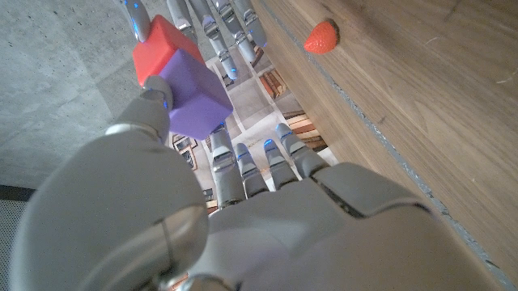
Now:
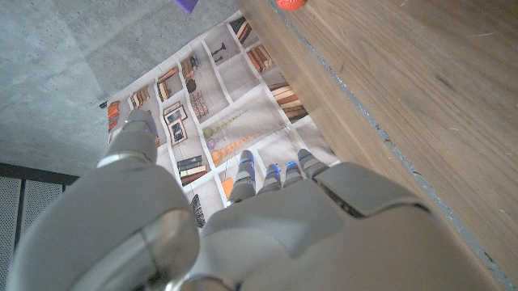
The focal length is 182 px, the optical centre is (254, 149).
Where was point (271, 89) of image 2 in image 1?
[286, 117]
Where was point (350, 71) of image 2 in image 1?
[394, 127]
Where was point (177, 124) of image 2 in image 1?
[187, 153]
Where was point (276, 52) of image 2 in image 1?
[291, 79]
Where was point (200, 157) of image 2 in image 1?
[210, 190]
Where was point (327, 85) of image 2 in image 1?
[357, 129]
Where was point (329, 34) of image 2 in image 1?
[367, 83]
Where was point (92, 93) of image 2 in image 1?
[102, 117]
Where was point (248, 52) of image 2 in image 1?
[261, 77]
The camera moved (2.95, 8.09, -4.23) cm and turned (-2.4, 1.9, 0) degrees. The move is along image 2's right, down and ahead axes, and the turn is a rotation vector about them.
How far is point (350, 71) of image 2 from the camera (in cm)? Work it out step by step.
Same point in image 1: (394, 127)
Lens distortion: small, but non-square pixels can throw off triangulation
Estimated depth ~ 30.6 cm
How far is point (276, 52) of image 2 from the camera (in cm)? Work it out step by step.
Same point in image 1: (291, 79)
Lens distortion: small, but non-square pixels can throw off triangulation
Estimated depth ~ 64.6 cm
